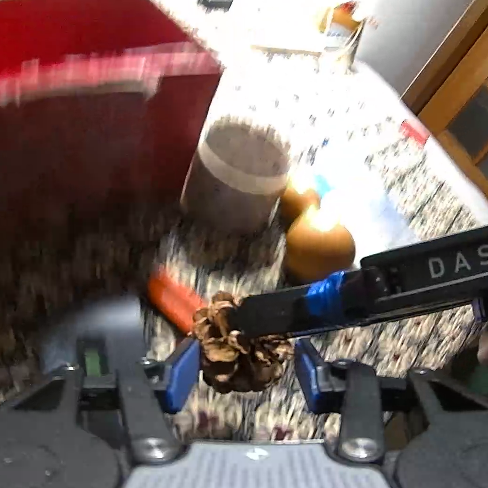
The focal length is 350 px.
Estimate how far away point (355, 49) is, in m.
0.752
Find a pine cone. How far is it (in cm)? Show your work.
Location: (236, 362)
Edges: (193, 316), (272, 383)
Span in the image = sqrt((272 - 193)^2 + (383 - 316)^2) = 104 px
Actual span: about 4.6 cm
Distance = focal length * actual span / span in the image = 350 * 4.6 / 104 = 15.5 cm
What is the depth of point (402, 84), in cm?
129.9
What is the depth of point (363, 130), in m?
0.491
